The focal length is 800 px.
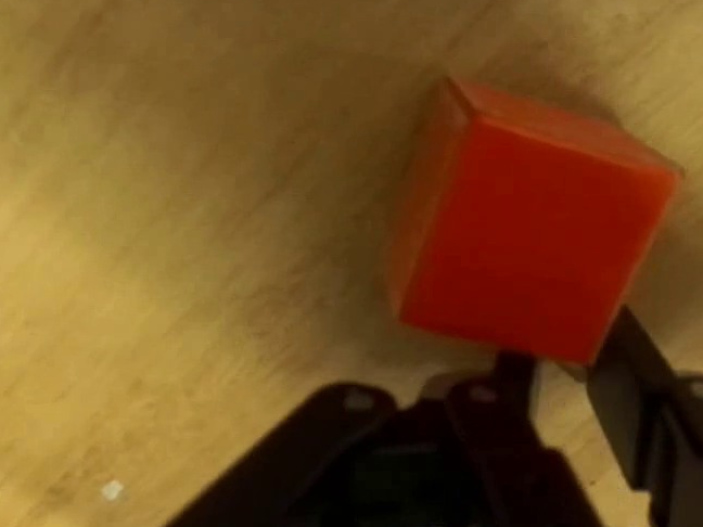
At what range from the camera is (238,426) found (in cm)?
16.9

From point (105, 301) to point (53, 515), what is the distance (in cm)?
5.3

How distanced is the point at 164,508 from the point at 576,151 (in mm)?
120

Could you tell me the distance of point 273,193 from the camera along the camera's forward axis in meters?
0.147

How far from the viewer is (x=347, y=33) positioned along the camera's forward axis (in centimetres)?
13.6

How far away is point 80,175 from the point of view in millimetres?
144

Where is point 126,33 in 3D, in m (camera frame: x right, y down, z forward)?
(-0.036, -0.037, 0.135)

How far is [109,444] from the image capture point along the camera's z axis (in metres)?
0.168

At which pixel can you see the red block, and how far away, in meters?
(536, 234), 0.115 meters

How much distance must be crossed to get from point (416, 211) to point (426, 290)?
0.049ft

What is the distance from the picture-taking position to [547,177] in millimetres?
111

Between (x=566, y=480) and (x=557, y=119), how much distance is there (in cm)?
6.0

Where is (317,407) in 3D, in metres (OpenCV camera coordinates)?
(-0.005, 0.022, 0.121)

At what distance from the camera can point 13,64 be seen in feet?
0.445

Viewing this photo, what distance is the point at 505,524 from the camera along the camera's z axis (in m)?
0.088

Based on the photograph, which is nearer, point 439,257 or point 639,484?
point 439,257

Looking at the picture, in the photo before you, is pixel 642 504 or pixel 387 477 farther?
pixel 642 504
